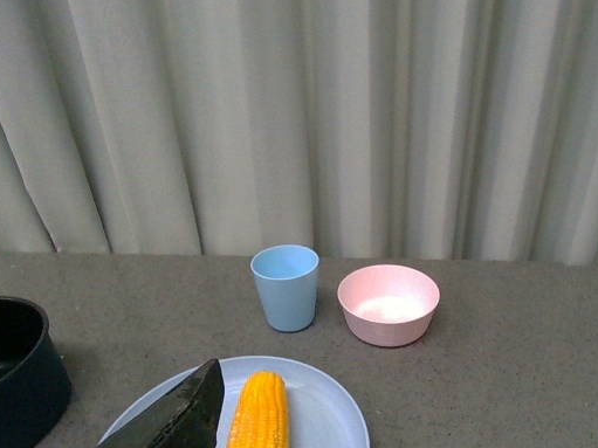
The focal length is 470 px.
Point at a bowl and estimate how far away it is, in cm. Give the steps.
Location: (387, 301)
Endpoints: (342, 305), (435, 305)
Apparent size = 435 - 342 = 93 px
Actual size: about 11.1 cm
Distance = focal length * actual size / apparent size = 470 * 11.1 / 93 = 56.1 cm
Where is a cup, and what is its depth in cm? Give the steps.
Location: (284, 302)
Endpoints: (284, 245), (284, 331)
Apparent size = 331 - 245 = 86 px
Actual size: about 10.5 cm
Distance = focal length * actual size / apparent size = 470 * 10.5 / 86 = 57.4 cm
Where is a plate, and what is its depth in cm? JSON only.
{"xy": [328, 425], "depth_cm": 42.3}
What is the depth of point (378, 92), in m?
0.604
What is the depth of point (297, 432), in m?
0.417
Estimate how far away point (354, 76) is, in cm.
58.9
